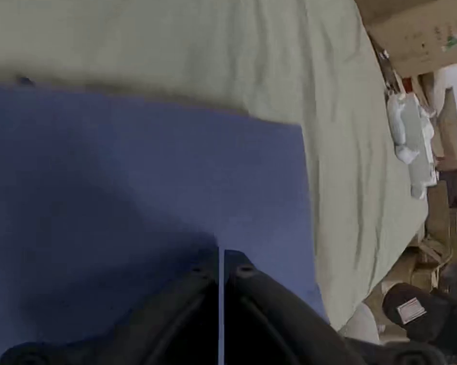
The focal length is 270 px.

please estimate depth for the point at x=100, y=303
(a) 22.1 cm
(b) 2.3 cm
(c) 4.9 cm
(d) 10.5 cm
d
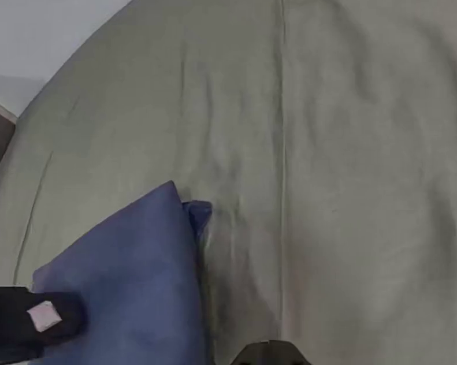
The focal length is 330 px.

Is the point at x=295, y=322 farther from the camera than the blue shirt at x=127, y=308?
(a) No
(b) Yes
a
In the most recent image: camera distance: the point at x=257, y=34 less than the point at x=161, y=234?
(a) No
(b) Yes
a
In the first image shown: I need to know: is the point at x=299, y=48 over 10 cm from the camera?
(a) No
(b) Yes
b
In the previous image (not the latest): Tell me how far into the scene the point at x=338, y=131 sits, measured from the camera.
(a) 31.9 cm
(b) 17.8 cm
a
